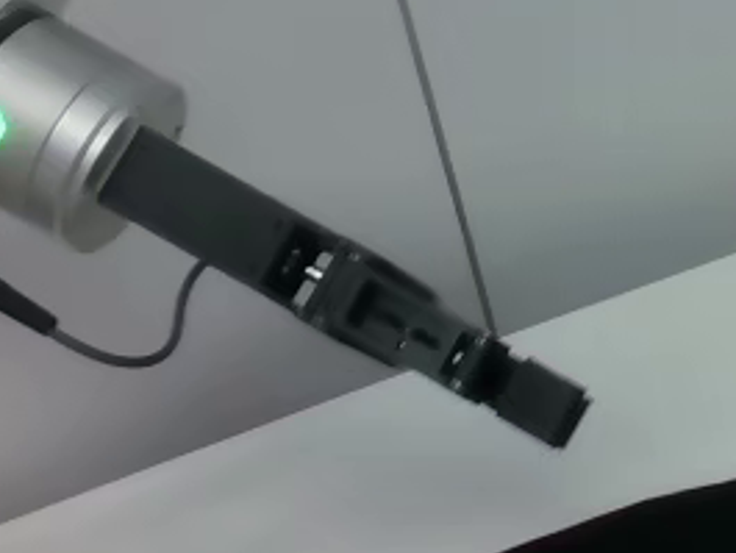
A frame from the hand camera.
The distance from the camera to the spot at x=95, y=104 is 49.8 cm.
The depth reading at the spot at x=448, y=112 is 81.7 cm.
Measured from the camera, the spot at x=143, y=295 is 81.3 cm away.
